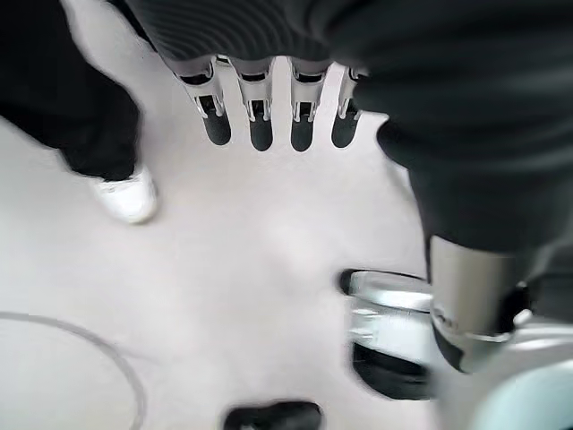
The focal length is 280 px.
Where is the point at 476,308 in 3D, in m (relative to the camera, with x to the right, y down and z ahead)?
(0.059, 0.025, 0.091)

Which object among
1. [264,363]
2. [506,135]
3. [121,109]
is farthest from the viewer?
[264,363]

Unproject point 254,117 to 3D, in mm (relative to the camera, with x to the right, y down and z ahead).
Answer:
(-22, -65, 160)

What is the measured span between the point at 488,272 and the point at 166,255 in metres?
0.588

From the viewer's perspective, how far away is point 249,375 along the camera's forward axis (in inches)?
21.55

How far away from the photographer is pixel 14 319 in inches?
21.41

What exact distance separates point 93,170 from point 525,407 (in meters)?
0.631

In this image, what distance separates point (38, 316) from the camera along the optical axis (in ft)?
1.798

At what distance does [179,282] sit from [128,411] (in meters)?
0.254

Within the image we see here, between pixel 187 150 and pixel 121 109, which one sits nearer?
pixel 121 109

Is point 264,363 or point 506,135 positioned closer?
point 506,135

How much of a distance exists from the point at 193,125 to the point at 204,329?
43.0 cm

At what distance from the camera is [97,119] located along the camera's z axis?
16.73 inches

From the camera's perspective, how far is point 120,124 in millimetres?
468

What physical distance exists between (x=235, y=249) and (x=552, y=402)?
50.3 centimetres

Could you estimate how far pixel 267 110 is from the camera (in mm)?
156

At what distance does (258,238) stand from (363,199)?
241 mm

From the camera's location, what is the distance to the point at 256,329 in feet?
1.840

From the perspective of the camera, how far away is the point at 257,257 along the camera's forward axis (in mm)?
581

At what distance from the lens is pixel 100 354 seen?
54.4 centimetres

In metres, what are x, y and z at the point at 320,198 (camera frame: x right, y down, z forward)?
(0.061, -0.071, 0.603)

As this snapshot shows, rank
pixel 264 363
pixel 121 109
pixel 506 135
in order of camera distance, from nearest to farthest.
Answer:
pixel 506 135 < pixel 121 109 < pixel 264 363

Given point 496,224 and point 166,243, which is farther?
point 166,243
